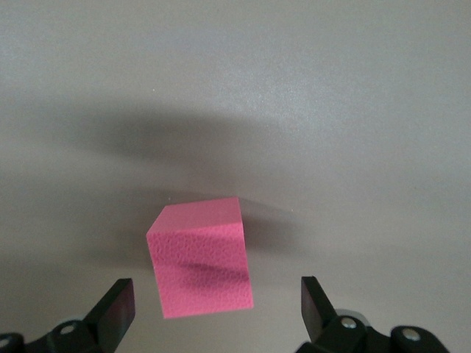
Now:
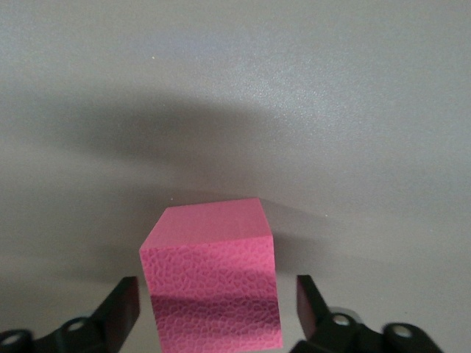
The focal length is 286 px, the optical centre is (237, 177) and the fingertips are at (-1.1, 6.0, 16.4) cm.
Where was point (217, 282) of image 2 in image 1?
[203, 257]
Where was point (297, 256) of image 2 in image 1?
[270, 242]
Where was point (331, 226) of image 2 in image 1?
[296, 219]
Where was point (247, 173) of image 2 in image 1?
[230, 176]
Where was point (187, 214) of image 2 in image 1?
[180, 209]
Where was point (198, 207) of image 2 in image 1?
[190, 204]
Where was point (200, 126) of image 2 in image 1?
[193, 134]
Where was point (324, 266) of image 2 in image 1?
[293, 251]
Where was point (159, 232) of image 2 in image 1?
[160, 222]
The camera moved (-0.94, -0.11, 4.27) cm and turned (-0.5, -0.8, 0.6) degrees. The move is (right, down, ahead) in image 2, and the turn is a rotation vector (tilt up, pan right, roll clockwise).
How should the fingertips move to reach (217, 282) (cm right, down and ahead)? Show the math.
Same point in image 1: (203, 257)
Lens distortion: small
Corrected for the turn = (203, 257) rotated by (0.5, 0.8, -0.6) degrees = (208, 255)
Shift in y = 255 - 282 = -27 px
Pixels from centre = 255 - 177 = 78 px
Depth = (focal length · move down - pixels from centre · move ahead) / shift = (286 · (-0.11) - 78 · 4.27) / (-27) = (-31.46 - 333.06) / (-27) = -364.52 / (-27) = 13.5 cm
Right of the camera = (x - centre x) · depth / focal length = (217 - 237) · 13.5 / 286 = -0.9 cm
Down from the camera = (y - centre y) · depth / focal length = (282 - 177) · 13.5 / 286 = 5.0 cm
From the fingertips = (right, down, depth) - fingertips = (-0.9, 5.0, 13.5) - (-1.1, 6.0, 16.4) = (0.2, -1.0, -2.9) cm
Would the fingertips close on that exact spot? maybe
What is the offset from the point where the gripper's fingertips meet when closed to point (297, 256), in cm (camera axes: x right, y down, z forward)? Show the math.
Same point in image 1: (270, 242)
Lens distortion: small
Corrected for the turn = (270, 242) rotated by (0.5, 0.8, -0.6) degrees = (275, 239)
Shift in x = 275 - 297 = -22 px
Pixels from centre = 275 - 237 = 38 px
Depth = (focal length · move right - pixels from centre · move ahead) / shift = (286 · (-0.94) - 38 · 4.27) / (-22) = (-268.84 - 162.26) / (-22) = -431.1 / (-22) = 19.6 cm
Right of the camera = (x - centre x) · depth / focal length = (297 - 237) · 19.6 / 286 = 4.1 cm
Down from the camera = (y - centre y) · depth / focal length = (256 - 177) · 19.6 / 286 = 5.4 cm
From the fingertips = (right, down, depth) - fingertips = (4.1, 5.4, 19.6) - (-1.1, 6.0, 16.4) = (5.2, -0.6, 3.2) cm
Would the fingertips close on that exact spot? no
